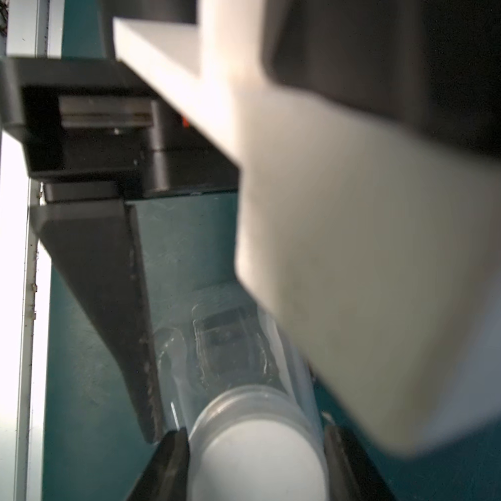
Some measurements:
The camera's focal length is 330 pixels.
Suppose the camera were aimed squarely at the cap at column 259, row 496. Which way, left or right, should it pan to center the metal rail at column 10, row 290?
Left.
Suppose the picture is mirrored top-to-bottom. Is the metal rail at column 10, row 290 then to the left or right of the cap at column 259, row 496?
Left.
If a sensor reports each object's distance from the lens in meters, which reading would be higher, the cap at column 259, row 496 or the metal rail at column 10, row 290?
The metal rail.
